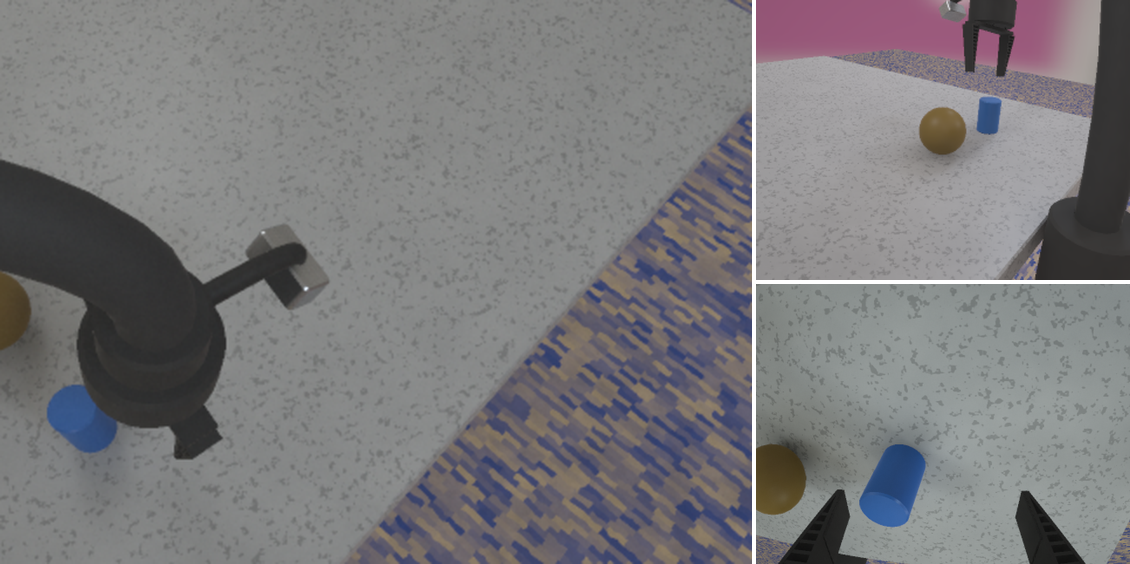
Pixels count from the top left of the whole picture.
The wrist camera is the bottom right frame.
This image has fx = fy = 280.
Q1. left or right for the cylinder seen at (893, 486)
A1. Left.

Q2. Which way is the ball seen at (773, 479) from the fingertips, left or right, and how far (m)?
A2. 0.13 metres left.

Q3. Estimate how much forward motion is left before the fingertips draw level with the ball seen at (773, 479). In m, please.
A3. 0.07 metres.

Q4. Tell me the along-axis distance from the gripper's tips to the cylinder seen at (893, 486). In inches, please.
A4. 2 inches.

